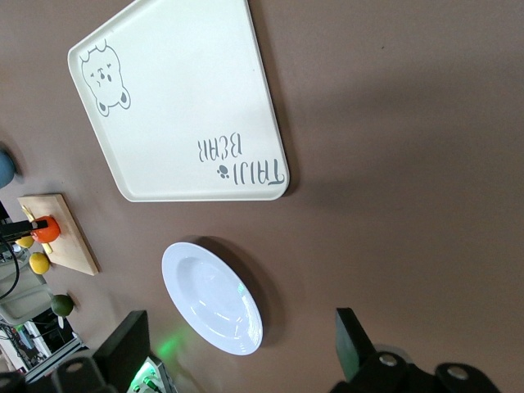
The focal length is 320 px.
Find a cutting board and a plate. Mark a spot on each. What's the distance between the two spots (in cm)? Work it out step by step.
Cutting board: pixel (71, 254), depth ≈ 91.4 cm
Plate: pixel (208, 294), depth ≈ 56.3 cm
Difference across the image ≈ 46.1 cm
Depth difference = 91.4 − 56.3 = 35.1 cm
Total distance = √(difference across the image² + depth difference²) = √(46.1² + 35.1²) = 57.9 cm
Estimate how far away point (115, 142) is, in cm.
54.9
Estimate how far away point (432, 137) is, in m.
0.267
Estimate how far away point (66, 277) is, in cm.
111.2
